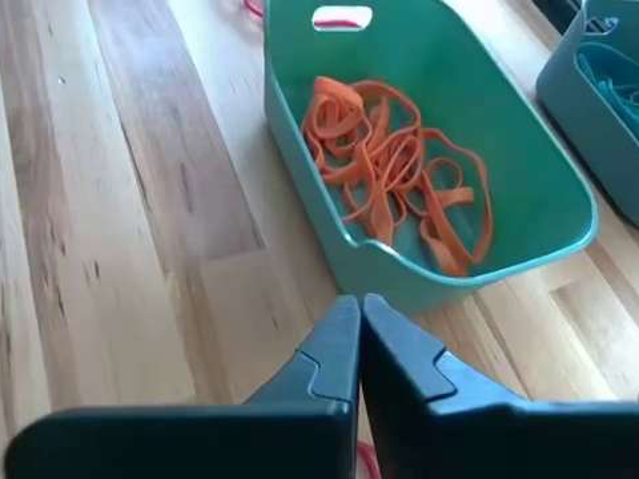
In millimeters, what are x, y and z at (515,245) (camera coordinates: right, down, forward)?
(90, 3, 197)

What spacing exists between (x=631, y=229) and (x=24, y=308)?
32.0cm

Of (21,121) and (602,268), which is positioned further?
(602,268)

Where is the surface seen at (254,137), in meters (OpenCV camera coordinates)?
(-0.032, -0.051, 0.217)

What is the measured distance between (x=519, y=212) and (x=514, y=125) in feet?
0.130

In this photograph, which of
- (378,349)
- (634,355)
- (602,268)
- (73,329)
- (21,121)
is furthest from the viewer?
(602,268)

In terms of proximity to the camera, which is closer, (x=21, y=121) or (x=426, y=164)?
(x=21, y=121)

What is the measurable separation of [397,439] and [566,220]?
0.144m

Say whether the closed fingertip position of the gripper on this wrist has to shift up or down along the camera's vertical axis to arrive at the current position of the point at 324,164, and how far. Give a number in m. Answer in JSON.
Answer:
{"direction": "up", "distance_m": 0.055}

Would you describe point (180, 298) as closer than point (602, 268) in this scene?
Yes

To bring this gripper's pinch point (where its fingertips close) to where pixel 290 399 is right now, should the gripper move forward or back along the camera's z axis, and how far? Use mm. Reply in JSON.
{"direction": "back", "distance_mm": 51}

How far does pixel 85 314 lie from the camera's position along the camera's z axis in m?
0.155

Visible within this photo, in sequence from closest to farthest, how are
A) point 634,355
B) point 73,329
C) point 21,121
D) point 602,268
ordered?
1. point 73,329
2. point 21,121
3. point 634,355
4. point 602,268

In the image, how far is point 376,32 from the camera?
0.227 metres

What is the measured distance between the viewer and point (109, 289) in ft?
0.531

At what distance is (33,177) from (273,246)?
10.1cm

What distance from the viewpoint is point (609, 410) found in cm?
3.5

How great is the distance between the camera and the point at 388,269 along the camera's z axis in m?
0.140

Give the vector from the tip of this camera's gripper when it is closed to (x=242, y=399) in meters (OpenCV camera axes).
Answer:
(-0.039, 0.039, 0.047)

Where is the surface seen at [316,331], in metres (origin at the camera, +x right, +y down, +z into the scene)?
(-0.001, 0.017, 0.082)

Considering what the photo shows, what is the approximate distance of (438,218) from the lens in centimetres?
20.5

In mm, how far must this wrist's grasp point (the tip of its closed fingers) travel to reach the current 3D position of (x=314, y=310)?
74

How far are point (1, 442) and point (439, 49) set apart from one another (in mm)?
246

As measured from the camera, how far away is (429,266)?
201 millimetres

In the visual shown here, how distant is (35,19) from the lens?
21.6 centimetres

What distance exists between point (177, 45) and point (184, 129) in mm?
60

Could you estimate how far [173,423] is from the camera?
3.4 centimetres
